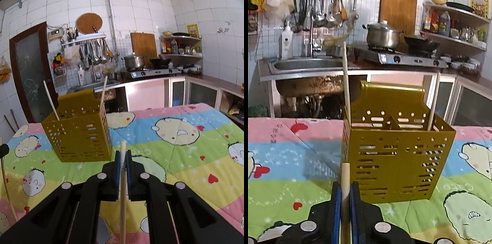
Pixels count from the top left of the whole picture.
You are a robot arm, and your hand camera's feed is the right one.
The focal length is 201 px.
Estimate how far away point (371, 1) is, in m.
1.396
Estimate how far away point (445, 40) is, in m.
1.788
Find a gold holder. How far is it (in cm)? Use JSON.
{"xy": [396, 159], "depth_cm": 25.5}
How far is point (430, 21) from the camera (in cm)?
164.4
